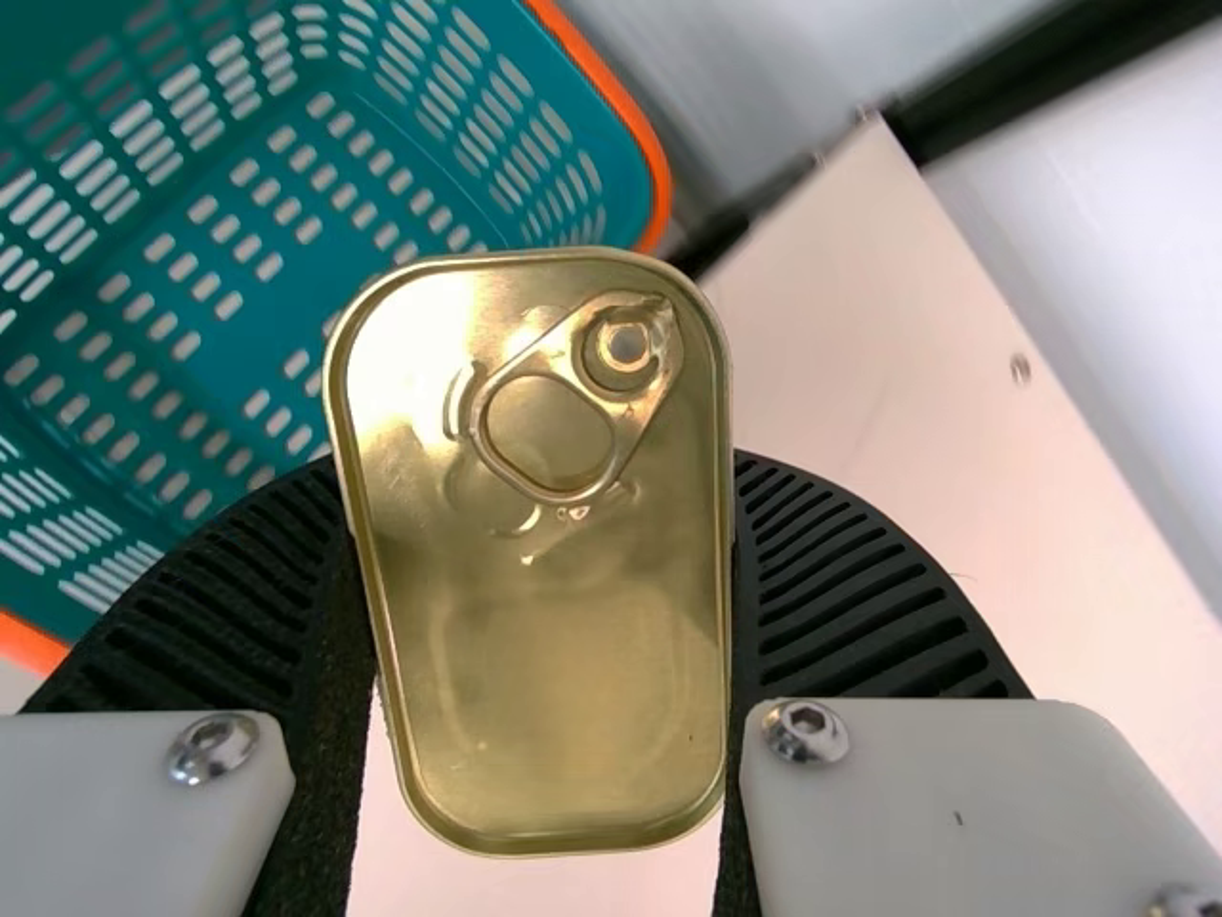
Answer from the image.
Determine the physical width of the can.
A. 16 cm B. 5 cm C. 11 cm D. 8 cm
Answer:
B. 5 cm
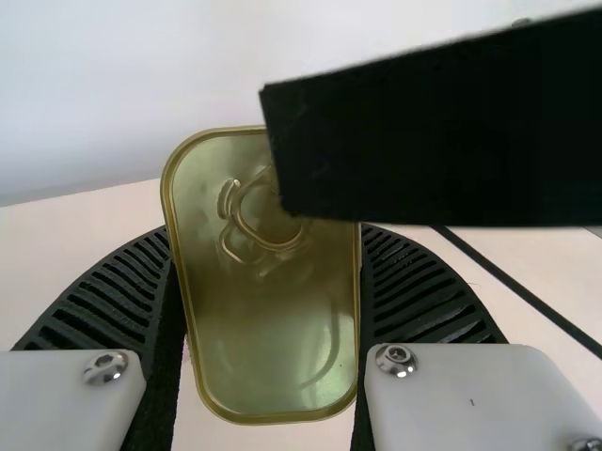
Determine the physical width of the lid.
A. 7 cm B. 3 cm C. 5 cm
Answer:
C. 5 cm
